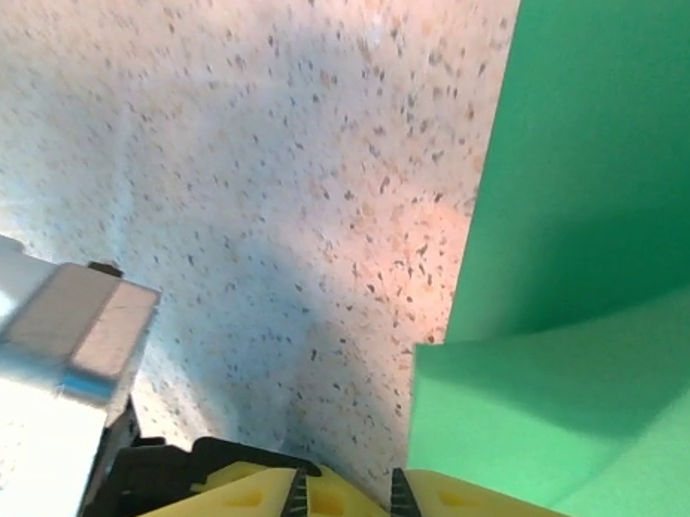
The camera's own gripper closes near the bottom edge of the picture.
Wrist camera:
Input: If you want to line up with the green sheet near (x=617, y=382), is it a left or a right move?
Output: Right
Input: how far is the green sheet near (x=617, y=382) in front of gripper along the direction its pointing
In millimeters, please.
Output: Around 30 mm
